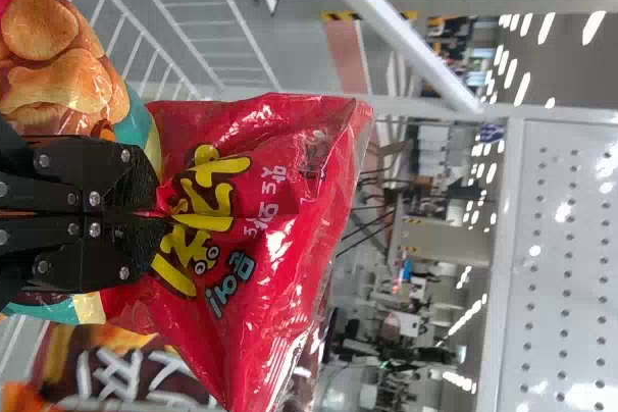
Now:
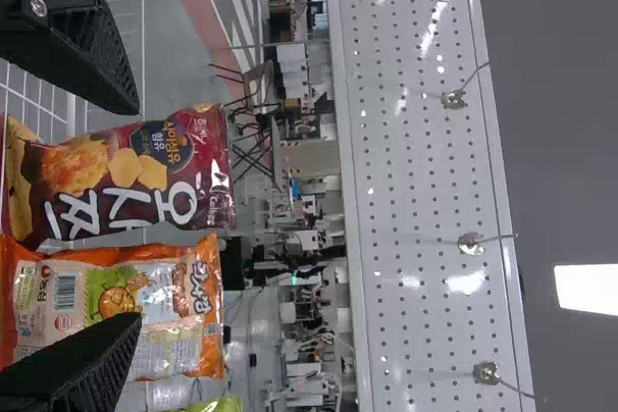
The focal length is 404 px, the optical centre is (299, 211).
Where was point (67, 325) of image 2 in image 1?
out of view
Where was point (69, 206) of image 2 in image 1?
[107, 363]
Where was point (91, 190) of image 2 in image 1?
[137, 350]
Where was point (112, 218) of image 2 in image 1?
[153, 388]
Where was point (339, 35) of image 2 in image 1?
[511, 201]
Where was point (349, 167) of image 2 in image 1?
[488, 404]
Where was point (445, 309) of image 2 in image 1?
out of view
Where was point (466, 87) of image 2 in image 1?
out of view
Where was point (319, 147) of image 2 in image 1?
[443, 228]
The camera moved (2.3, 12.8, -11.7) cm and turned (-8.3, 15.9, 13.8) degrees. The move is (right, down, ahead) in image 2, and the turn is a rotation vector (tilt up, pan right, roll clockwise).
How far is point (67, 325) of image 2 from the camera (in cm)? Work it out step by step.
In image 1: out of view, so can't triangulate
Depth by eye: about 37.3 cm
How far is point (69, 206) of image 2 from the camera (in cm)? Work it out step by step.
In image 1: (107, 363)
Lens distortion: small
With the camera's turn undone = (107, 363) rotated by (8.3, -15.9, -13.8) degrees = (6, 380)
Parallax in y = 380 - 206 = 174 px
Pixels from centre = 380 - 211 = 169 px
Depth = (focal length * move down - pixels from centre * move ahead) / parallax = (404 * 12.8 - 169 * (-11.7)) / 174 = (5171.2 - (-1977.3)) / 174 = 7148.5 / 174 = 41.1 cm
